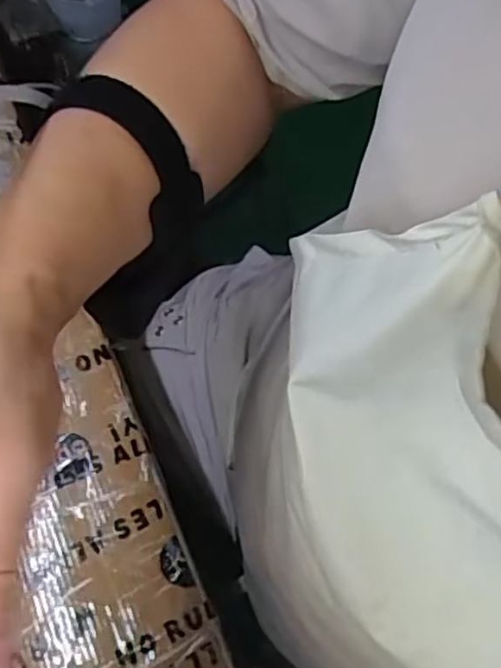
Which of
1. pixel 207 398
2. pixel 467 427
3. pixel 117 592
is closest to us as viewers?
pixel 467 427

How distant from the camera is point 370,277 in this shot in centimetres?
25.2

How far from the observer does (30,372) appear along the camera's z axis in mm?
212

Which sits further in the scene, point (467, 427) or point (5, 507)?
point (467, 427)

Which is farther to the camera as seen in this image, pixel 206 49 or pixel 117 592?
pixel 117 592

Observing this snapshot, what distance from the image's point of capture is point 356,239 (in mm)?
260

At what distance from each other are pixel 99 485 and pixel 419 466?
249 mm

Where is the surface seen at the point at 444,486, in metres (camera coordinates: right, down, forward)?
(0.078, 0.061, 0.272)

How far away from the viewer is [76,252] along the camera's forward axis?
0.25 metres

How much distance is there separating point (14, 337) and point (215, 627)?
28.5 centimetres

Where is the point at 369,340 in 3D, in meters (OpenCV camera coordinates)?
(0.043, 0.002, 0.248)

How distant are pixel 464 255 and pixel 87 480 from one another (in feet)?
1.05

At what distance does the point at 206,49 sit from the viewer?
32.0 centimetres

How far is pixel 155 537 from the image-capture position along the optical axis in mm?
442

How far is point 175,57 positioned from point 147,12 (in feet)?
0.10

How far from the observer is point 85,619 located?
42.3 centimetres

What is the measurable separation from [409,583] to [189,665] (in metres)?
0.20

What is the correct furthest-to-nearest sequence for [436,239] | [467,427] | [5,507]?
[467,427] > [436,239] > [5,507]

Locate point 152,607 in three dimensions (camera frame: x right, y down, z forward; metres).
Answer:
(-0.062, 0.172, 0.425)

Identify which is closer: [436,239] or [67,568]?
[436,239]

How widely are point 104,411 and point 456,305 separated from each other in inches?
11.77

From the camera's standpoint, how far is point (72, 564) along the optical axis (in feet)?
1.43

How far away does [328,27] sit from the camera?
0.951 feet
